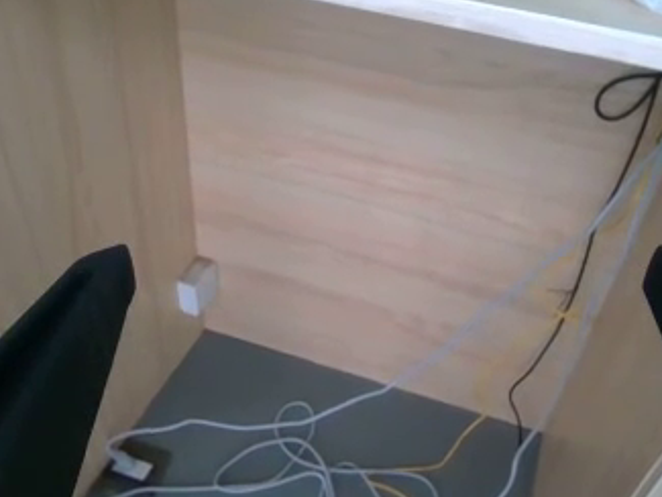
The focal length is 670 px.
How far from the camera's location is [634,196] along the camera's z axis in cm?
94.8

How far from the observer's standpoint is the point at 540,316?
3.730 ft

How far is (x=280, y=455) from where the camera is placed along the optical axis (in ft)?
4.117

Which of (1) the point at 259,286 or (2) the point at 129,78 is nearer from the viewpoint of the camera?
(2) the point at 129,78

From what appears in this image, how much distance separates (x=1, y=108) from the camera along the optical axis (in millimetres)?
797

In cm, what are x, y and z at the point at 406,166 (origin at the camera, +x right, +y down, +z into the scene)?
(12.1, -12.9, 108.0)

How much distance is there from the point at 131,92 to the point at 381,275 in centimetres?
51.8

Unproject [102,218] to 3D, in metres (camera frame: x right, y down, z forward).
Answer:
(-0.339, -0.043, 1.032)

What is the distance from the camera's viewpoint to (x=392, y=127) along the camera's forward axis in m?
1.051

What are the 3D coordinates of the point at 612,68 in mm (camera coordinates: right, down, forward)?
(368, -235, 893)

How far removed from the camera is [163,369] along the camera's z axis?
1.344 m

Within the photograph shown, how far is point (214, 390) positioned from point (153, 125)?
548 millimetres

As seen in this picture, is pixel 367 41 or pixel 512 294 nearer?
pixel 367 41

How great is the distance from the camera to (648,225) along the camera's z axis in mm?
915

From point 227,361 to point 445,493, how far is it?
1.678ft

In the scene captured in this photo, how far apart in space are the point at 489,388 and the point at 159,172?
0.718 metres

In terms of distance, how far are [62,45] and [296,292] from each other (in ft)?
2.068

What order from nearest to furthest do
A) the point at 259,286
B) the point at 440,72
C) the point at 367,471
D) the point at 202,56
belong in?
1. the point at 440,72
2. the point at 202,56
3. the point at 367,471
4. the point at 259,286

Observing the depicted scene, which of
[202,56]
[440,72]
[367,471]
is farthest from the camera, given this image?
[367,471]

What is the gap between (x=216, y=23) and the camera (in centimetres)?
104.6

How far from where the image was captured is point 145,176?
3.630 feet

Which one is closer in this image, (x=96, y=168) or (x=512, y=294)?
(x=96, y=168)

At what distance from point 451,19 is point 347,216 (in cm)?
75.5
